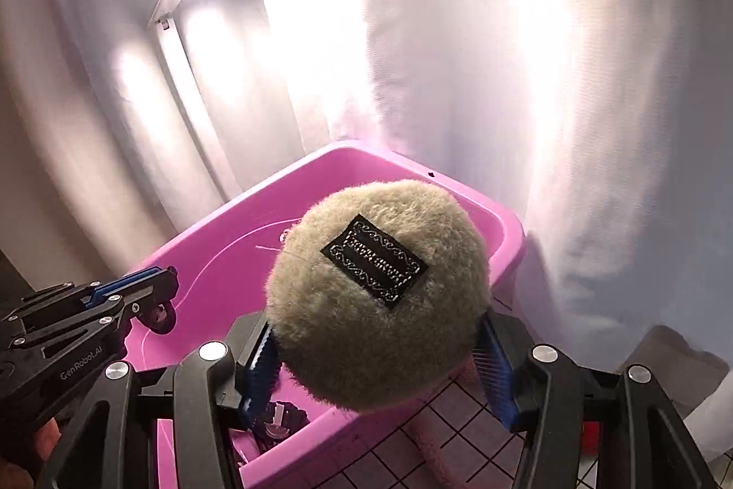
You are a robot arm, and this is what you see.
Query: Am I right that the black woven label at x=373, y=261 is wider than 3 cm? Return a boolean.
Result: False
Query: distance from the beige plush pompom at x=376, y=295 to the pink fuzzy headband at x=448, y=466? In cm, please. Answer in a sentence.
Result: The straight-line distance between the beige plush pompom at x=376, y=295 and the pink fuzzy headband at x=448, y=466 is 30.4 cm.
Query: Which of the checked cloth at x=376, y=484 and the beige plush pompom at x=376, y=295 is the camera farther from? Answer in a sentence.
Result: Comparing how far the checked cloth at x=376, y=484 and the beige plush pompom at x=376, y=295 are from the camera, the farther is the checked cloth.
